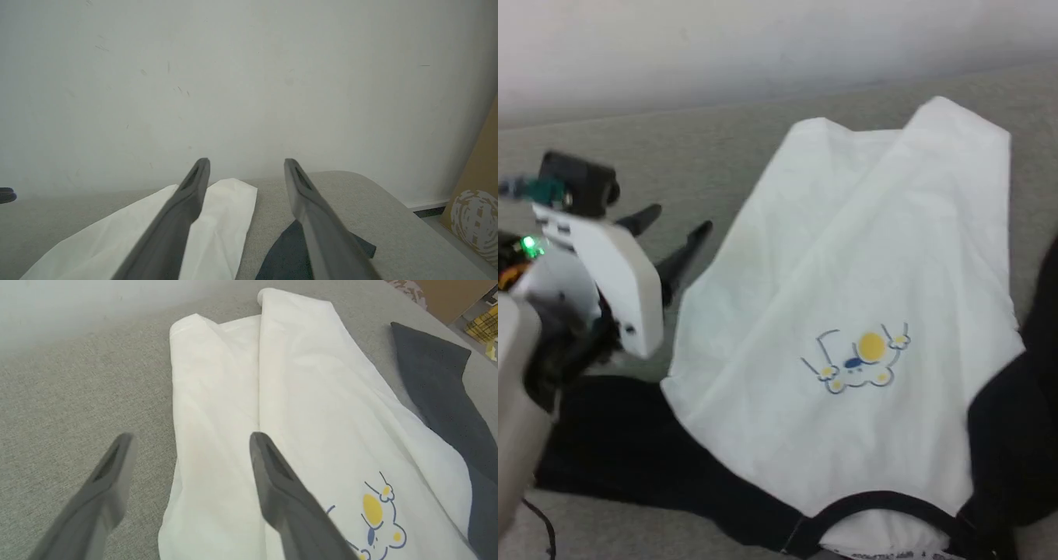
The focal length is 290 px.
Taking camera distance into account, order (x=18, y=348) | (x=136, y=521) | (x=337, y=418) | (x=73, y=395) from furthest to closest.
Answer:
(x=18, y=348) → (x=337, y=418) → (x=73, y=395) → (x=136, y=521)

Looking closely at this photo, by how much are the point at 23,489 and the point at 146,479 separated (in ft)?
0.27

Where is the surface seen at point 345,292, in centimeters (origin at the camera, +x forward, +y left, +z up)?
(47.4, -14.9, 20.0)

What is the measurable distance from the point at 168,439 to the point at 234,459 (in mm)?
55

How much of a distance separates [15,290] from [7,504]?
0.28 m

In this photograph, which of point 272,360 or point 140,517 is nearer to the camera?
point 140,517

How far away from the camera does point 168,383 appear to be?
26.1 centimetres

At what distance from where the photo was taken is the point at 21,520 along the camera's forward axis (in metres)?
0.16

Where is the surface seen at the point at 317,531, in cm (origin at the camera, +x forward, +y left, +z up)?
(7.1, -1.6, -2.6)

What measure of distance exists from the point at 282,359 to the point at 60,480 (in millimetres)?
228

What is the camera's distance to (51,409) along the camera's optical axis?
21.2 cm

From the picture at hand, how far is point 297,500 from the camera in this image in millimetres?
79

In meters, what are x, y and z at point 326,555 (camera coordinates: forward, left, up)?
(0.066, -0.017, -0.029)

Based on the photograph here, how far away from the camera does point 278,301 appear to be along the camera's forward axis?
35.4 centimetres

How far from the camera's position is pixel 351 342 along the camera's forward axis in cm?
36.3

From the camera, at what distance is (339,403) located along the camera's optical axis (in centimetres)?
29.3

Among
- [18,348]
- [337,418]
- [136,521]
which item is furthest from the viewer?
[18,348]

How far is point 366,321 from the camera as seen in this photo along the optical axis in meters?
0.43

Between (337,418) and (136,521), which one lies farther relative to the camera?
(337,418)

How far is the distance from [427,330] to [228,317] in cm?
32.4

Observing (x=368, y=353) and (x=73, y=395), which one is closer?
(x=73, y=395)

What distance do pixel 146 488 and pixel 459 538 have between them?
0.858 ft

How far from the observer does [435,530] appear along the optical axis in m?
0.26
